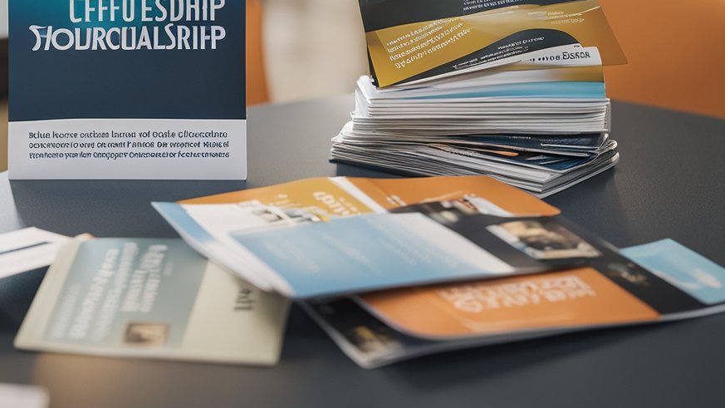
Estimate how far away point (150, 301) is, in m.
0.934
